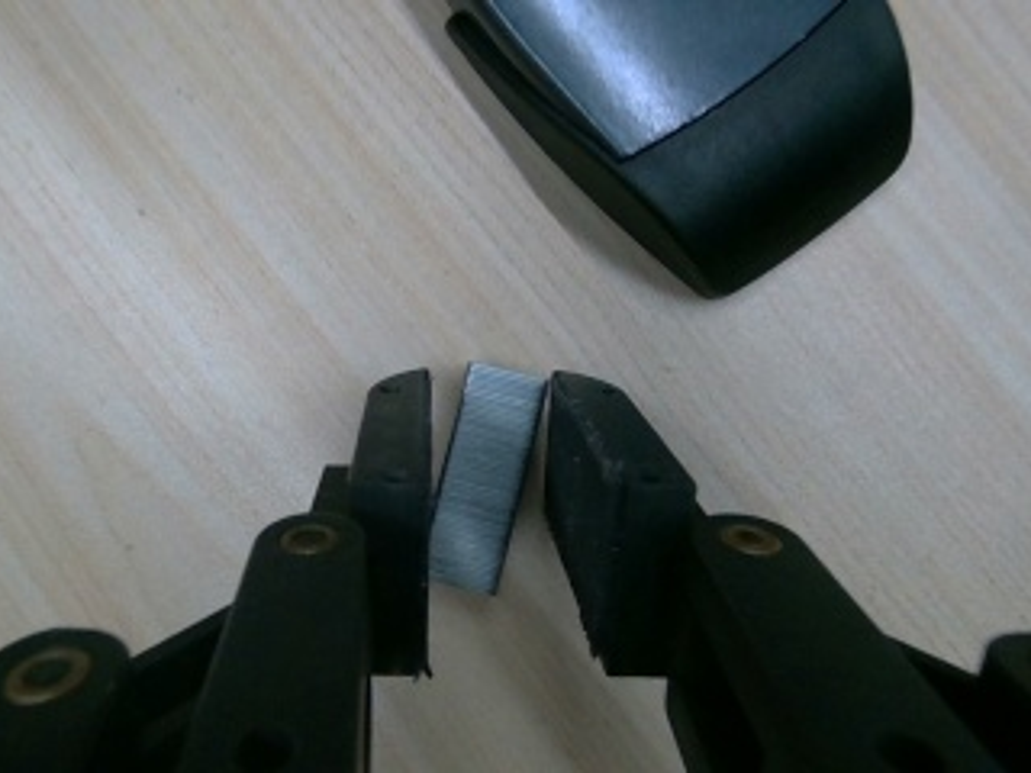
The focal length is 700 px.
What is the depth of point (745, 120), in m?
0.100
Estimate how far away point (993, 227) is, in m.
0.112
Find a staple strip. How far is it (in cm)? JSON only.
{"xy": [484, 475], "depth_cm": 9.4}
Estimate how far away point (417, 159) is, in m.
0.117
